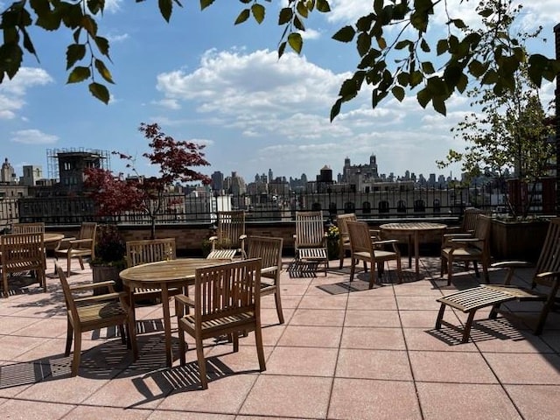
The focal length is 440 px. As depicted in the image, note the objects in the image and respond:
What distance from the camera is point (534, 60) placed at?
1.60 meters

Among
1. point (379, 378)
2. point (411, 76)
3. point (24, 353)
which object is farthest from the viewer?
point (24, 353)

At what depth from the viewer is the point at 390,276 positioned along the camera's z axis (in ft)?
22.7

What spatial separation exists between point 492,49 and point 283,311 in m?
3.88

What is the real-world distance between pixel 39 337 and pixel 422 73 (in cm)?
445

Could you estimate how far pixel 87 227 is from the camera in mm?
8750

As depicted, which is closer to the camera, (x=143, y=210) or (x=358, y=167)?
(x=143, y=210)

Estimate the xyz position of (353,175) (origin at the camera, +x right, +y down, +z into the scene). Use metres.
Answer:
(4.86, -2.27, 28.84)

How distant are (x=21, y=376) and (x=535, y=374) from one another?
12.9 ft

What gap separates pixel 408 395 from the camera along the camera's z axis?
2912mm

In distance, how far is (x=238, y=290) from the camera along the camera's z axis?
132 inches

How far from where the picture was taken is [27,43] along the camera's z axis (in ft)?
3.90

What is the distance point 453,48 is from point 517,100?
6.92 meters

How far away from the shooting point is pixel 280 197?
10.2 m

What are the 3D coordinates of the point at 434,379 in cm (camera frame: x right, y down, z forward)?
(111, 122, 315)

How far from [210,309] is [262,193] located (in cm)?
712

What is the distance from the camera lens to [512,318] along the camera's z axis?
4.33 metres

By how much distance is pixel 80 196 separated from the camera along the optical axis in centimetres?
1005

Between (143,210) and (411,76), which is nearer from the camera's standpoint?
(411,76)

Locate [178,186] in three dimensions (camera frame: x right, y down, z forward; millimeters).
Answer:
(-1901, -432, 8180)

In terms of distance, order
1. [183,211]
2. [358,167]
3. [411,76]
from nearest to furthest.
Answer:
[411,76] → [183,211] → [358,167]

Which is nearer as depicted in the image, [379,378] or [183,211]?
[379,378]

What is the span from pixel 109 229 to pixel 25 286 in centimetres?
210
